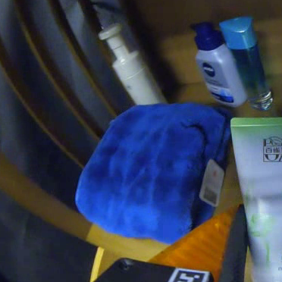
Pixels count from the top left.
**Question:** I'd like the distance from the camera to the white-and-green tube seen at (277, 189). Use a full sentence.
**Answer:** Relative to the camera, the white-and-green tube seen at (277, 189) sits at a depth of 0.101 m.

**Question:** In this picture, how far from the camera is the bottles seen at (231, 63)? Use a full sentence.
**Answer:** From the lens, the bottles seen at (231, 63) are about 0.299 m away.

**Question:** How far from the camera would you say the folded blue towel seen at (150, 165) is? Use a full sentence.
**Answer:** From the lens, the folded blue towel seen at (150, 165) is about 0.266 m away.

